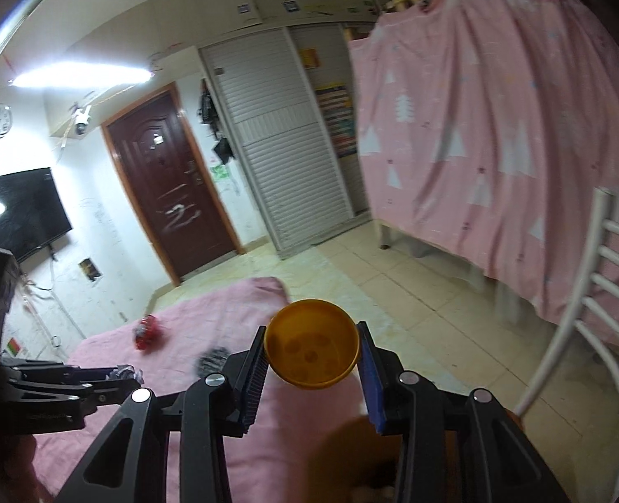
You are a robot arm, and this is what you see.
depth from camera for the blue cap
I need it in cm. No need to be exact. I can't find the blue cap in this picture.
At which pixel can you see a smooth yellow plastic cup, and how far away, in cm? (x=312, y=345), 11 cm
